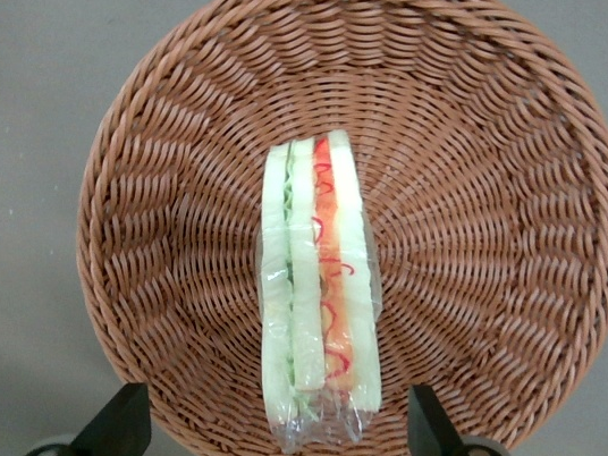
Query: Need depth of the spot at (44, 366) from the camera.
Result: 0.312 m.
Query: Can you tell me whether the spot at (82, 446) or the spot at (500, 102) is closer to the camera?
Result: The spot at (82, 446).
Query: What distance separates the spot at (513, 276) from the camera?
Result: 0.271 m.
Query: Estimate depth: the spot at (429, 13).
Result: 0.216 m.
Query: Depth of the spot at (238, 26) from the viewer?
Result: 0.225 m.
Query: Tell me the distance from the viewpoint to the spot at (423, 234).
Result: 0.269 m.
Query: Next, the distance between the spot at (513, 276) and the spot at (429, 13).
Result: 0.161 m.
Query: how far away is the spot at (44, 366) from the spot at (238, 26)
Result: 0.266 m.
